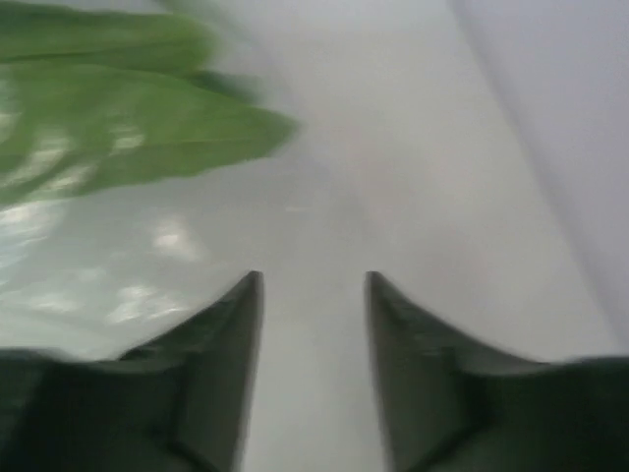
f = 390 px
Quick one: how much further out is pixel (568,240) than pixel (128,174)?
A) 81 millimetres
B) 214 millimetres
C) 50 millimetres
D) 132 millimetres
-> B
Quick one: how much further out is pixel (300,160) than pixel (17,155)?
A) 95 millimetres
B) 233 millimetres
C) 149 millimetres
-> A
Quick one: how much further out is pixel (335,136) than the leaf seen at (128,128)?
A) 86 millimetres
B) 133 millimetres
-> A
Give the depth of pixel (241,198) relative to the camera.
A) 664 millimetres
B) 340 millimetres
-> B
From this vantage point, how far off is pixel (253,260)?
A) 1098 millimetres
B) 600 millimetres
C) 328 millimetres
D) 179 millimetres
-> C
What is the distance between the leaf seen at (128,128) and pixel (128,174), measured point to point?
A) 17 millimetres
B) 26 millimetres
C) 41 millimetres
-> C
